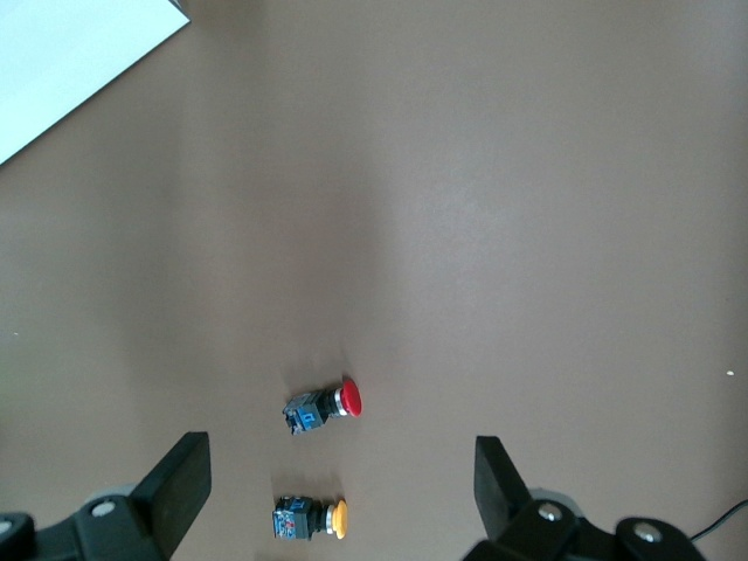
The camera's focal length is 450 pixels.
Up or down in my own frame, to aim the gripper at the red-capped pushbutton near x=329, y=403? down
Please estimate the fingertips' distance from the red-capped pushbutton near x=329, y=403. 32.5cm
